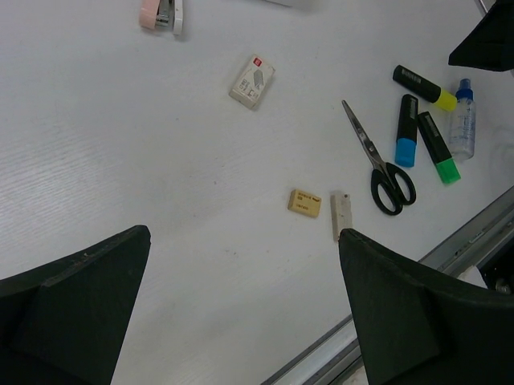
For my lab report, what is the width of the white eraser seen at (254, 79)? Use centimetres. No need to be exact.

3cm.

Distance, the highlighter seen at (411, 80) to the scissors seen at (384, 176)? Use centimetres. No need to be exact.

15cm.

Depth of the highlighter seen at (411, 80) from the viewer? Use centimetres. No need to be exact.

43cm.

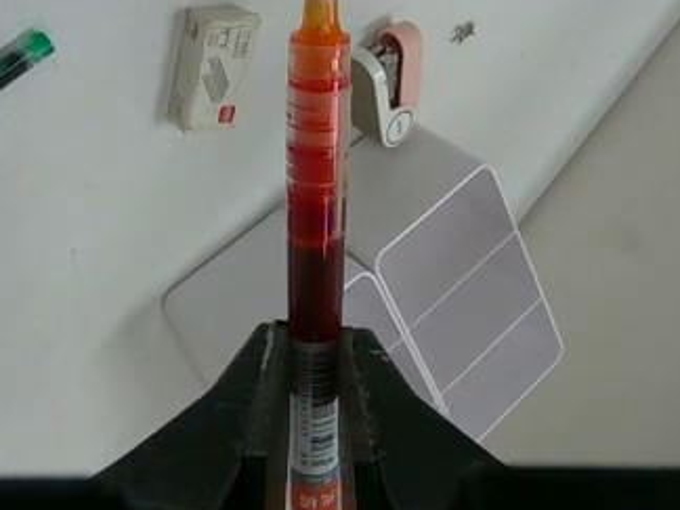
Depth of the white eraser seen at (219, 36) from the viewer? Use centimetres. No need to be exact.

35cm.

